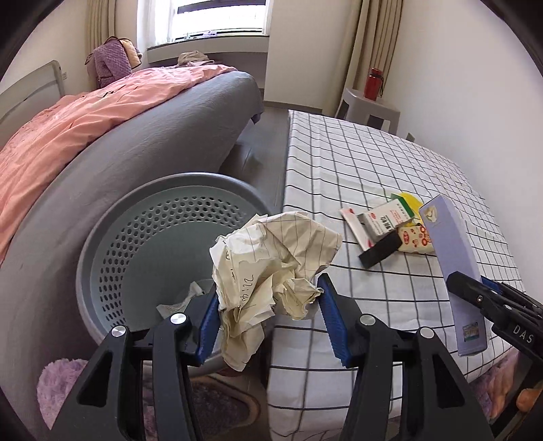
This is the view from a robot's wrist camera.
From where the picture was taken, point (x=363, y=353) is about 6.1 centimetres away.
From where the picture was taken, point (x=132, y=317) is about 24.1 centimetres away.
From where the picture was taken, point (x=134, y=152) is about 32.2 centimetres away.
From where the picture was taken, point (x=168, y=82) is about 49.1 centimetres away.
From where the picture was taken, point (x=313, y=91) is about 161.0 centimetres away.
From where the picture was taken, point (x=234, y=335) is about 9.4 centimetres away.
